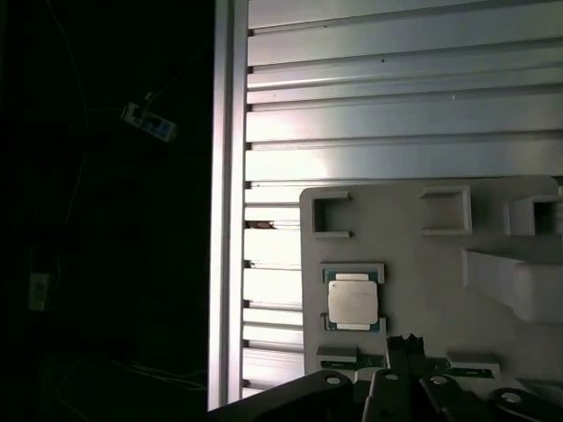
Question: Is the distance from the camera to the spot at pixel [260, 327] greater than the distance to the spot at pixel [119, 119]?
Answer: No

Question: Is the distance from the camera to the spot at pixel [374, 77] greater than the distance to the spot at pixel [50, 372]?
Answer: No

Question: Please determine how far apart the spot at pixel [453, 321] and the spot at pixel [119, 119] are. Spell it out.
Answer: One hundred thirty-nine centimetres

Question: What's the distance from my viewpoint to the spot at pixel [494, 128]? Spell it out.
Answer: Thirty centimetres

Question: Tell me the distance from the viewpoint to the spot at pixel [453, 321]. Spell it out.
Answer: Twenty-nine centimetres

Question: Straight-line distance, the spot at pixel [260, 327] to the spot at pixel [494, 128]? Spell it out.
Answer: Twenty-seven centimetres

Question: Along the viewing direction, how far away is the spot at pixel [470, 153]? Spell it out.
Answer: Thirty centimetres

